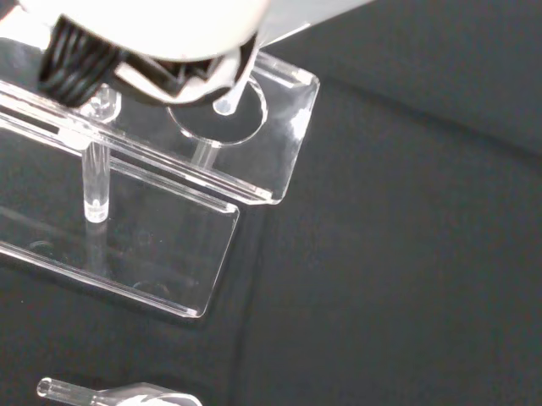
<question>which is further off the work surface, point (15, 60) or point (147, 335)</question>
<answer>Point (15, 60).</answer>
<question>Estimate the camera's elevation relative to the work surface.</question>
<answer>Roughly 37.5 centimetres.</answer>
